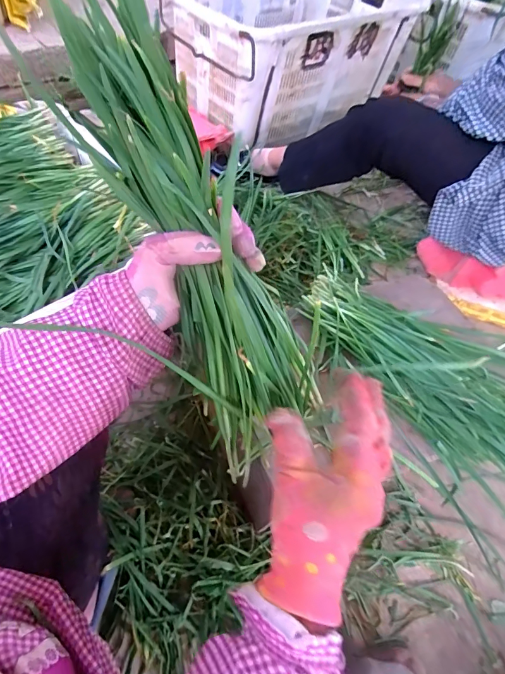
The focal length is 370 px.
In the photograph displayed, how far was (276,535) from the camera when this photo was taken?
25.4 centimetres

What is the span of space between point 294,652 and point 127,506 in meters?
0.425

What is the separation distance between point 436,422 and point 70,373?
0.489 meters

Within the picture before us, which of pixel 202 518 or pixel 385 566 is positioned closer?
pixel 202 518

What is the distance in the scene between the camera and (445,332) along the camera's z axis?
2.111 feet

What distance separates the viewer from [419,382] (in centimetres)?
57.5

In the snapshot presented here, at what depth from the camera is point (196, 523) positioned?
582 millimetres

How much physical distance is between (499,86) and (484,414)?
22.41 inches

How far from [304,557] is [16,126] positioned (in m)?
0.739

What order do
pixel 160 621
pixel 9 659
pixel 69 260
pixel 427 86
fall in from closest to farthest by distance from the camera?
pixel 9 659
pixel 69 260
pixel 160 621
pixel 427 86

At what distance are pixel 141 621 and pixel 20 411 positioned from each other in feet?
1.458

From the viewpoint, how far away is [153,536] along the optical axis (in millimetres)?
567

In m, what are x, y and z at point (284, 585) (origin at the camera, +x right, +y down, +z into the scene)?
(0.016, 0.162, 0.242)

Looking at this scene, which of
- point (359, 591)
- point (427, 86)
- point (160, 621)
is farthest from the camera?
point (427, 86)

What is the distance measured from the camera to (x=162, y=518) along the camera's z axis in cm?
58.7

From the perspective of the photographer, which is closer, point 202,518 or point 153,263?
point 153,263

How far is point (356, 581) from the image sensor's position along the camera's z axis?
2.025ft

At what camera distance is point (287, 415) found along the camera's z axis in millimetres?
268

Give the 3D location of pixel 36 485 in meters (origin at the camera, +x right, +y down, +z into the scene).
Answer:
(-0.202, 0.139, 0.305)

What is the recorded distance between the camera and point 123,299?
0.968ft

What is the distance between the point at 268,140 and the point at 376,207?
15.61 inches

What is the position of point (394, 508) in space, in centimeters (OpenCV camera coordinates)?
(23.2, 30.6, 70.3)
